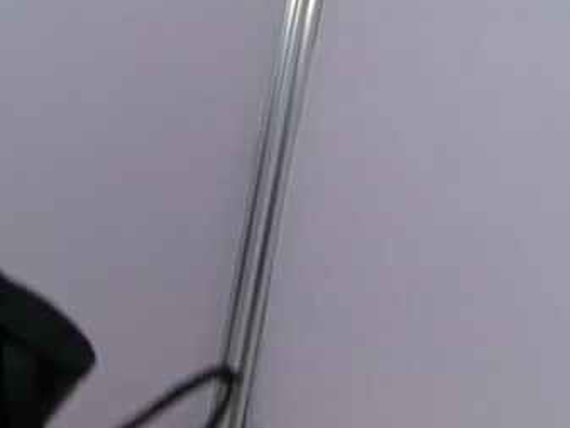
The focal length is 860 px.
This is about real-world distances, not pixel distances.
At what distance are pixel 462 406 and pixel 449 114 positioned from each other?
0.885 ft

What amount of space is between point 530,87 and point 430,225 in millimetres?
160

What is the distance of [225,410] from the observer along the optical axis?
991 millimetres

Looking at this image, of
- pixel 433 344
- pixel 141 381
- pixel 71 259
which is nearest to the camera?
pixel 433 344

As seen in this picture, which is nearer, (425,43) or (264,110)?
(425,43)

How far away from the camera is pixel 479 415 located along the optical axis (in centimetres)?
72.7

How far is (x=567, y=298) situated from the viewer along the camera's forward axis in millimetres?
673

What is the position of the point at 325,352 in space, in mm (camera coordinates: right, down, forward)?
(42, 145, 894)

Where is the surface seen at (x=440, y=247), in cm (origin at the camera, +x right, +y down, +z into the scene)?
(14.3, 3.1, 78.6)

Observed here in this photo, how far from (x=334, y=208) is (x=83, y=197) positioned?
259 millimetres

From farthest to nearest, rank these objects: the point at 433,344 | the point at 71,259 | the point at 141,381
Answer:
the point at 141,381 > the point at 71,259 > the point at 433,344

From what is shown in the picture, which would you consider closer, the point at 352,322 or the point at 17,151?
the point at 17,151

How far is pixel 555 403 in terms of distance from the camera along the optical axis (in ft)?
2.195

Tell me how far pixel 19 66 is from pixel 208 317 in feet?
1.162

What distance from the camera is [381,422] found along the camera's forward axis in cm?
81.9

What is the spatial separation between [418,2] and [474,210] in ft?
0.744

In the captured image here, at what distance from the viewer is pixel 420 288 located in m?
0.801

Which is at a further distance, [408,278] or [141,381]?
[141,381]

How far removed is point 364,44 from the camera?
2.953 ft

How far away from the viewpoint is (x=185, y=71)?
35.60 inches

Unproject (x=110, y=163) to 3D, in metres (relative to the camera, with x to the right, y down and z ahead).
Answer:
(-0.177, -0.052, 0.869)

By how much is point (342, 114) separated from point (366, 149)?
58 mm

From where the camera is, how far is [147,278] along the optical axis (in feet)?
3.013
